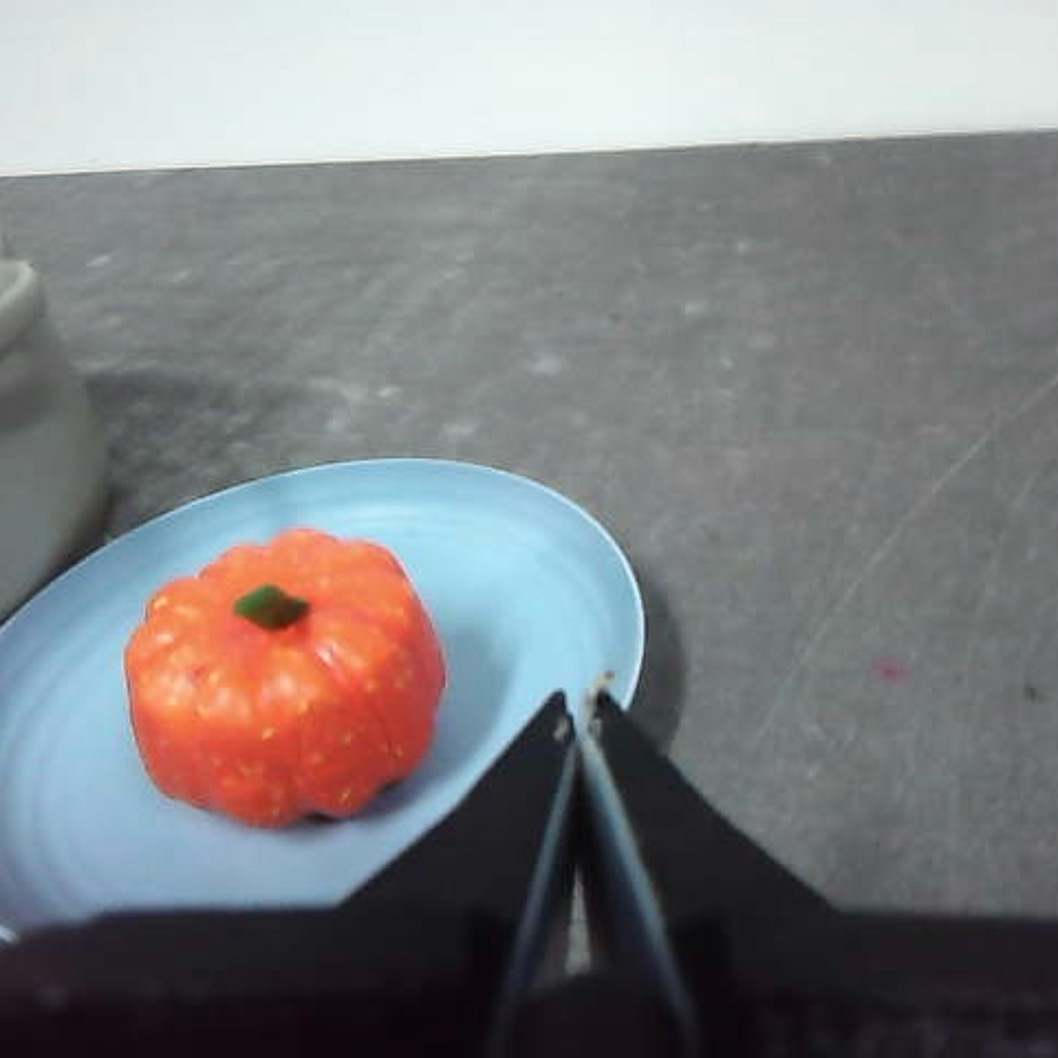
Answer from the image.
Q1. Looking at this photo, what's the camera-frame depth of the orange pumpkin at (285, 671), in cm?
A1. Along the camera's viewing axis, the orange pumpkin at (285, 671) is 23.6 centimetres out.

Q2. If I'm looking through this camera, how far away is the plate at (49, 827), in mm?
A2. The camera sees the plate at (49, 827) at a depth of 267 millimetres.

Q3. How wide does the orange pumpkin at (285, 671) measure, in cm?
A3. To grasp the orange pumpkin at (285, 671), the gripper must open about 7.6 centimetres.

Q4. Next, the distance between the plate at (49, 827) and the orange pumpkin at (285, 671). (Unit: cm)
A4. The estimated distance from the orange pumpkin at (285, 671) to the plate at (49, 827) is 9.2 centimetres.

